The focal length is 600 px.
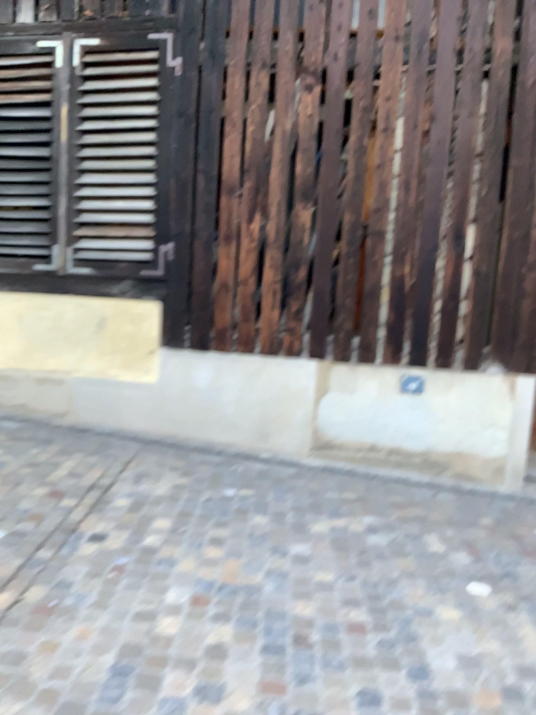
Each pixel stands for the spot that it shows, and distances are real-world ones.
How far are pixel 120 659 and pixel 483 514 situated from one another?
2.41 metres

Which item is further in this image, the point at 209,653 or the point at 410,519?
the point at 410,519

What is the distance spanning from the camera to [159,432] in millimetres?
4445

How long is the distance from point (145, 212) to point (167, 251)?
33 cm

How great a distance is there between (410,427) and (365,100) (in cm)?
224

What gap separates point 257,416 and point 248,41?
2.59 m

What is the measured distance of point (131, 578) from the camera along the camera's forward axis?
8.40 ft

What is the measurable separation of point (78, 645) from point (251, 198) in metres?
2.99

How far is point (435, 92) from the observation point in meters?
3.93

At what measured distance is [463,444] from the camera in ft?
13.6

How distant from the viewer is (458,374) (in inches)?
161

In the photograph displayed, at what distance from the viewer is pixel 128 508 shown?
10.6 ft

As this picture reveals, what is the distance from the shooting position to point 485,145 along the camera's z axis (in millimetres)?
3924

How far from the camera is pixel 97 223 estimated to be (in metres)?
4.36

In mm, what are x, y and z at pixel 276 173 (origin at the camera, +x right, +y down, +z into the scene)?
(65, -1210, 4125)

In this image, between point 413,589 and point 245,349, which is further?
point 245,349

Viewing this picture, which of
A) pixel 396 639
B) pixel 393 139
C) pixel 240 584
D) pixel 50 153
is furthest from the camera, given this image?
pixel 50 153

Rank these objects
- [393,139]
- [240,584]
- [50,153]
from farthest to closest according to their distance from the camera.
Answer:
1. [50,153]
2. [393,139]
3. [240,584]

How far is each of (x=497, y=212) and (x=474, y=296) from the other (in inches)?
22.4

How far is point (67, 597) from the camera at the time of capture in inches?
93.1

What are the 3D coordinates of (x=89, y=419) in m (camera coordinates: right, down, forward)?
(-1.34, 0.52, 4.53)

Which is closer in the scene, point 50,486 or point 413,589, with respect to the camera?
point 413,589

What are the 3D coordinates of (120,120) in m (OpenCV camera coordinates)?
(-1.04, -1.62, 4.25)
